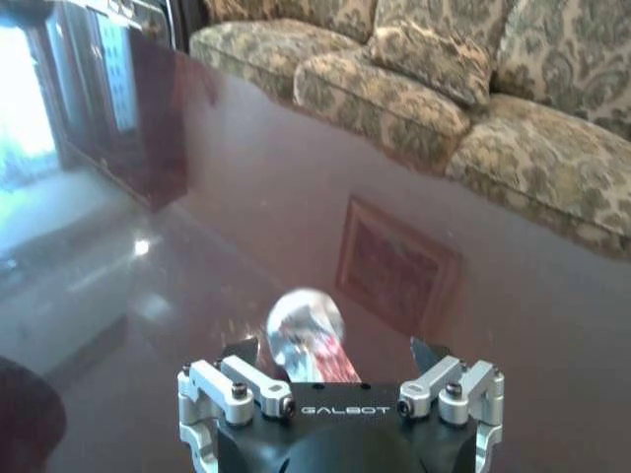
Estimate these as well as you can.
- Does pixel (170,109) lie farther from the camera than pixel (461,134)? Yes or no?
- no
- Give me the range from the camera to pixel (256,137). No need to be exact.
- 602 millimetres
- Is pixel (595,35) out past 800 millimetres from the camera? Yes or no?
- yes
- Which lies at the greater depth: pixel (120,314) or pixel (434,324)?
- pixel (434,324)
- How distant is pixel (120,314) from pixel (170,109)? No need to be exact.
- 414 millimetres
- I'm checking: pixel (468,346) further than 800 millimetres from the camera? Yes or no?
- no
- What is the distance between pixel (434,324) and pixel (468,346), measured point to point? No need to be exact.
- 38 millimetres
